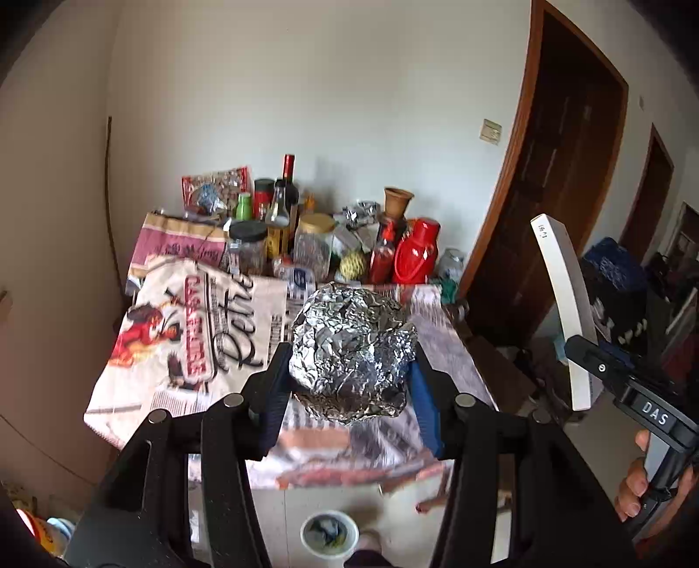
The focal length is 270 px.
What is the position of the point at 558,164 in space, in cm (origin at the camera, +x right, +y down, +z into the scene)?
(131.9, -74.3, 118.5)

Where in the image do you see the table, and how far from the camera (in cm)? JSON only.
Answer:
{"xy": [143, 393], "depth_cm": 33.0}

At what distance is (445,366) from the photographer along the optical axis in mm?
509

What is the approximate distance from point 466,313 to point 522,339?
1032 mm

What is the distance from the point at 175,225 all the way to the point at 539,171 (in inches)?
77.16

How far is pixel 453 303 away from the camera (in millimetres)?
978

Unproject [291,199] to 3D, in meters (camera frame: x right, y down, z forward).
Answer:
(-0.157, -0.221, 0.689)

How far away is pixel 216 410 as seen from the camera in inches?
2.66

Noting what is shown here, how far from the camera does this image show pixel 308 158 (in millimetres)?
793

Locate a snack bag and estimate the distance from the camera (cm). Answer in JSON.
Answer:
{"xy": [216, 185], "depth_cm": 76.5}

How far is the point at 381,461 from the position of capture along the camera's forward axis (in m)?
0.335

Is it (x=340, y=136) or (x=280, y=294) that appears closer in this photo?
(x=280, y=294)

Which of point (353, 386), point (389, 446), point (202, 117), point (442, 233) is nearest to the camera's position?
point (353, 386)

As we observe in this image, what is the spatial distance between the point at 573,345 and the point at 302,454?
1.176 ft

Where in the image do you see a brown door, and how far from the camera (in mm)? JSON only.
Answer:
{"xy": [563, 174], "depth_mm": 1169}

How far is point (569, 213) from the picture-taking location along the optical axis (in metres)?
1.195

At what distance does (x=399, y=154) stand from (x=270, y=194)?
1.460 feet

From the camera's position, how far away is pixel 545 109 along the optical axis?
114.1 centimetres

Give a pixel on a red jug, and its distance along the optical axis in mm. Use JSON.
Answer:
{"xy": [415, 250], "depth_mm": 641}

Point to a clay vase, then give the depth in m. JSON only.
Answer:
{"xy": [396, 203], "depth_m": 0.675}

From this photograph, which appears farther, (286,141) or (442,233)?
(442,233)

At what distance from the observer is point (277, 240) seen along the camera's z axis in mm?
672
